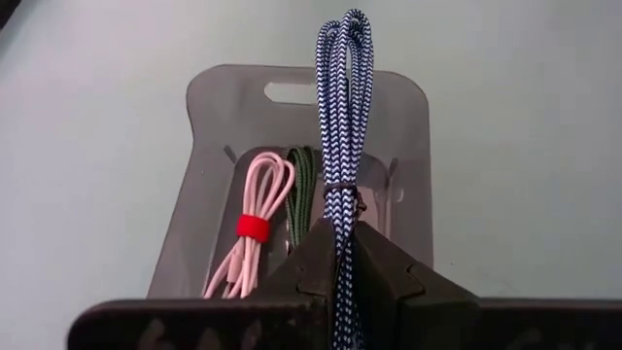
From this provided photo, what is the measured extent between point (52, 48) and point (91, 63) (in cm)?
5.7

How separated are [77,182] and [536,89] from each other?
404mm

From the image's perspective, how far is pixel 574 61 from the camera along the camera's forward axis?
0.922 ft

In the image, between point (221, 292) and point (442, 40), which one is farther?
point (442, 40)

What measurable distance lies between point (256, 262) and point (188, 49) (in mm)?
232

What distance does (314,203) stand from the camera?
239 mm

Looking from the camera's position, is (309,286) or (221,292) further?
(221,292)

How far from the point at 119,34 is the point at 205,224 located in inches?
9.68

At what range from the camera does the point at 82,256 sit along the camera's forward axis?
240mm

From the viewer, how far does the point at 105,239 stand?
24.3cm

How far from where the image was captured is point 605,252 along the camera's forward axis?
0.218m

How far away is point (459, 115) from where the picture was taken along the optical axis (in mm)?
266

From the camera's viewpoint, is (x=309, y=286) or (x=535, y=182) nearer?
(x=309, y=286)

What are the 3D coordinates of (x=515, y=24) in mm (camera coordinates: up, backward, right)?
(150, -303, 197)

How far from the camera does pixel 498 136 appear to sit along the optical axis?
0.256 metres

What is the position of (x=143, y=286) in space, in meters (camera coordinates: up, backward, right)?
(-0.079, -0.228, -0.124)

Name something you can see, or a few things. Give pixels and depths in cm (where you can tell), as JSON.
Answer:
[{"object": "blue cable", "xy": [342, 108]}, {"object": "bin", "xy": [403, 127], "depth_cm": 22.0}]

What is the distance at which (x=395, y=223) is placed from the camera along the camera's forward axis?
23.1cm
